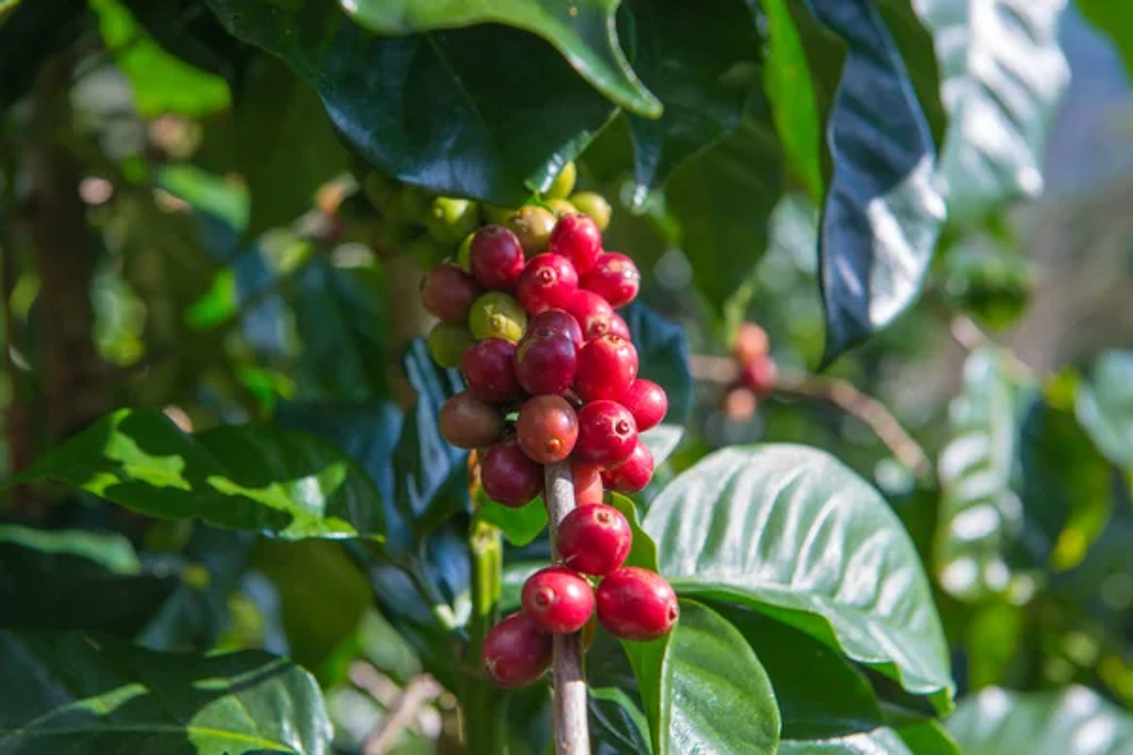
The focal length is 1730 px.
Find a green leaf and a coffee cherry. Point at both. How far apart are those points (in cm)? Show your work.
Green leaf: pixel (803, 555), depth ≈ 39.7 cm
Coffee cherry: pixel (516, 652), depth ≈ 30.4 cm
Difference in the image plane ≈ 6.4 cm
Depth difference = 39.7 - 30.4 = 9.3 cm
Straight-line distance = √(difference in the image plane² + depth difference²) = √(6.4² + 9.3²) = 11.3 cm
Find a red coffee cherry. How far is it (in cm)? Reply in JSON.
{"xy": [637, 604], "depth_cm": 30.3}
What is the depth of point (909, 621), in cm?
39.7
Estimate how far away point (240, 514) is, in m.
0.365
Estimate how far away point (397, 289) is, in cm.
51.3
